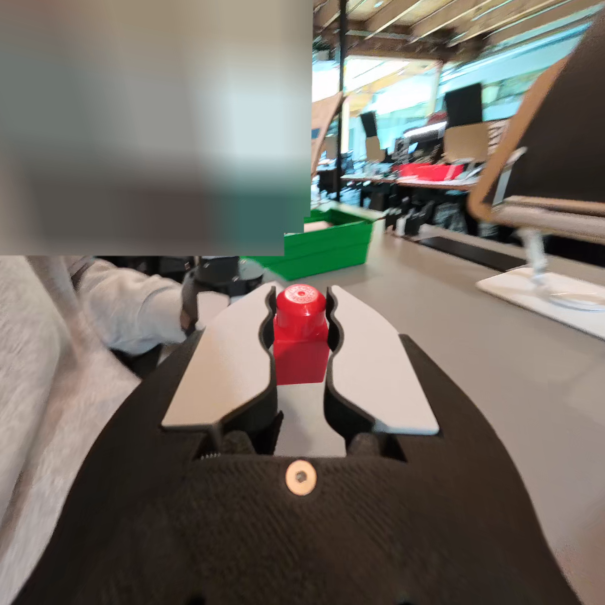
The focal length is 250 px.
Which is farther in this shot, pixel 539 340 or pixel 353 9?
pixel 353 9

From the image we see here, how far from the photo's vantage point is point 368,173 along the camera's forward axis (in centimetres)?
289.6

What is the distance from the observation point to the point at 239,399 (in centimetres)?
7.0

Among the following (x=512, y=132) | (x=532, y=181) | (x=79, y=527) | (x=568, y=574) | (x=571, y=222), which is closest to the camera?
(x=79, y=527)

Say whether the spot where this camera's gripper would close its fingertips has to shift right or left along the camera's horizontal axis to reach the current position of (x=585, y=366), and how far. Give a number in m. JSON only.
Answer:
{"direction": "right", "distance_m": 0.327}

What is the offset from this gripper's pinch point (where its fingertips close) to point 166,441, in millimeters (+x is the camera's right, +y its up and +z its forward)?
(-32, -40, -86)

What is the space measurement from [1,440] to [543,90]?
2.324 ft

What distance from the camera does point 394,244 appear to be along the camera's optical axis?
0.727 m

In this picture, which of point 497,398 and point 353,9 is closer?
point 497,398

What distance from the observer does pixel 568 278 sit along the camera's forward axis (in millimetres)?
469

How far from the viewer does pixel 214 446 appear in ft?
0.213

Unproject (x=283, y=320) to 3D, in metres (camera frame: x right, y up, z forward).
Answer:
(-0.010, -0.009, 0.132)

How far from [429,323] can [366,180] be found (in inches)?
105.77

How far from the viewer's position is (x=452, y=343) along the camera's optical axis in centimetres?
34.1

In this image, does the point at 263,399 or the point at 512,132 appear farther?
the point at 512,132

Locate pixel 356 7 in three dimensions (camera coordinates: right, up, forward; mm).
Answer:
(1037, 5656, 4871)

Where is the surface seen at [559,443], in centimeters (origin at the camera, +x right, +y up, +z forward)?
(22.3, -12.2, 22.1)

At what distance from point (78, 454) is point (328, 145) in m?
4.414

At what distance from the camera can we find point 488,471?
0.056m

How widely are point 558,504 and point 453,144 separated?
2.307m

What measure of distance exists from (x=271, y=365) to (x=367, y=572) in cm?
5.1

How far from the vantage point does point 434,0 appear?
15.761ft

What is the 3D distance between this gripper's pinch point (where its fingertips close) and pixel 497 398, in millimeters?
258

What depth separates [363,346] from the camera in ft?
0.294

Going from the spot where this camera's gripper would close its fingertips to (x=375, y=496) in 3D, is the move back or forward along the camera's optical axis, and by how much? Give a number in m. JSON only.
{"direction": "back", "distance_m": 0.098}

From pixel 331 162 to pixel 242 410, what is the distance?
5.294 metres

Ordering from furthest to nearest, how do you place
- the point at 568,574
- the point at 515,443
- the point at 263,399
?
the point at 515,443
the point at 568,574
the point at 263,399
